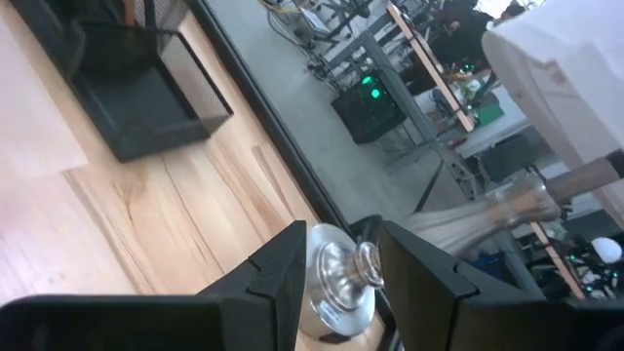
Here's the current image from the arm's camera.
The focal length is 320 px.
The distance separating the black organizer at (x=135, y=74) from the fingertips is 30.8cm.
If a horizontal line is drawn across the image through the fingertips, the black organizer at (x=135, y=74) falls above it.
